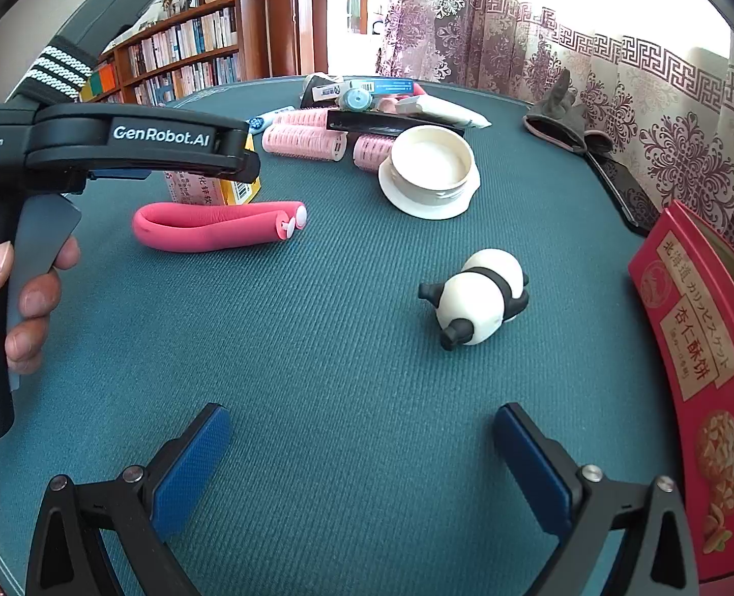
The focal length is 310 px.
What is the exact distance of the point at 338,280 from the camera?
6.04 inches

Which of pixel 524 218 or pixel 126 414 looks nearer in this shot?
pixel 126 414

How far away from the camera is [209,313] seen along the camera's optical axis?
14.1cm

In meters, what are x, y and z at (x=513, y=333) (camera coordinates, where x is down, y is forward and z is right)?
(0.016, 0.134, 0.068)

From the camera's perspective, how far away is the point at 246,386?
0.117 meters

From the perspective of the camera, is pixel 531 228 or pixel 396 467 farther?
pixel 531 228

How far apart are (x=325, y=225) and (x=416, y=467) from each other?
139 millimetres

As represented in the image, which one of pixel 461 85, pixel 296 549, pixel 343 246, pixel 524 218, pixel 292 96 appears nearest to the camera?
pixel 296 549

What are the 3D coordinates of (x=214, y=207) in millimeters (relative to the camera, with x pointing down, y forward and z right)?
(-57, 171, -93)

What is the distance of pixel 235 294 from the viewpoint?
148 millimetres

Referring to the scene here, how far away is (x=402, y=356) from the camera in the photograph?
127mm

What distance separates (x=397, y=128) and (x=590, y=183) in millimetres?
215

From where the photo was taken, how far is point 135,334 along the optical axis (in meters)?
0.131

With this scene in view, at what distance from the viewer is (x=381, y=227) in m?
0.181

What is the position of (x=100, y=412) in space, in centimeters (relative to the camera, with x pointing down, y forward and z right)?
(5.3, 10.2, -12.8)

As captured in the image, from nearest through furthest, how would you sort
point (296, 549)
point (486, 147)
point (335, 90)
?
point (296, 549) → point (335, 90) → point (486, 147)

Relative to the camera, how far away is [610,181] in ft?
0.800

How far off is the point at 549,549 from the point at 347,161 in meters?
0.273

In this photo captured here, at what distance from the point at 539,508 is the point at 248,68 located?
158.5 cm

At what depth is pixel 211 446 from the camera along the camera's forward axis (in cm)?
8.7

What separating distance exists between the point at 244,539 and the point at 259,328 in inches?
3.55

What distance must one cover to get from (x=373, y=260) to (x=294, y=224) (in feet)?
0.149
